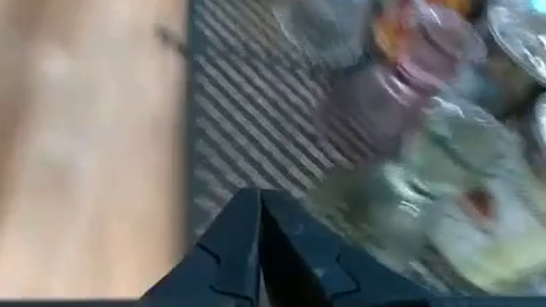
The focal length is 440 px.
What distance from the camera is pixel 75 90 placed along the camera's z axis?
37.1 centimetres

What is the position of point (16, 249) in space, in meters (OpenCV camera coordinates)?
(-0.179, 0.067, 0.288)

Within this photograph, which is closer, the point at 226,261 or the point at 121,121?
the point at 226,261

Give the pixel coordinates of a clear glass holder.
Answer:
[324, 8]

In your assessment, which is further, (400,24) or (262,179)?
(262,179)

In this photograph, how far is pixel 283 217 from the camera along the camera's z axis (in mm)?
87

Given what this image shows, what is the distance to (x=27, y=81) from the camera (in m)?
0.355

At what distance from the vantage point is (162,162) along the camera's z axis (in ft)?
1.221

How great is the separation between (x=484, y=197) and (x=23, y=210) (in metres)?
0.294

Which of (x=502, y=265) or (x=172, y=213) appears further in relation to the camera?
(x=172, y=213)

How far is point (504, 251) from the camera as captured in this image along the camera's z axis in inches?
8.60

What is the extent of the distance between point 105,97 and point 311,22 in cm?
19.7

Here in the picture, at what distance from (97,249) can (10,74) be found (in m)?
0.175

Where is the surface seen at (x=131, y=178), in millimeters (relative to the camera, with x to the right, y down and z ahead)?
(-118, 21, 352)

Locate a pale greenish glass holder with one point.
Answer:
(459, 203)

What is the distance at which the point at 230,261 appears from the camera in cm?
6.8

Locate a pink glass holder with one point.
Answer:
[406,89]

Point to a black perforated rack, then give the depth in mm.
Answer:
[248, 89], 459 mm

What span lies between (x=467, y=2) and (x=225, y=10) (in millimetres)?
302

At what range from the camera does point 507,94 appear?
0.243 m

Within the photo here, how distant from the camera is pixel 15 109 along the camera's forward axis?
0.338 meters
